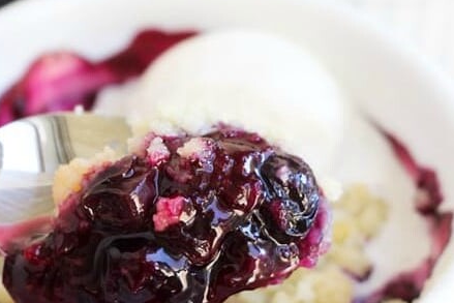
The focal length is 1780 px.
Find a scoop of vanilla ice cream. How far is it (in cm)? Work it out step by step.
Location: (239, 92)
Endpoints: (107, 90), (342, 107)
Span in the image = sqrt((342 - 107)^2 + (107 - 90)^2) = 236 px
True span ≈ 4.0 cm
Distance = focal length * true span / span in the image = 1780 * 4.0 / 236 = 30.2 cm
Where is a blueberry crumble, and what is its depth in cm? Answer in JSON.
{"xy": [189, 245], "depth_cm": 24.8}
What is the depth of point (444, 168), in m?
0.289
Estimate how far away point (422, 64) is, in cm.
30.0
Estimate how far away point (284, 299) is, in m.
0.274
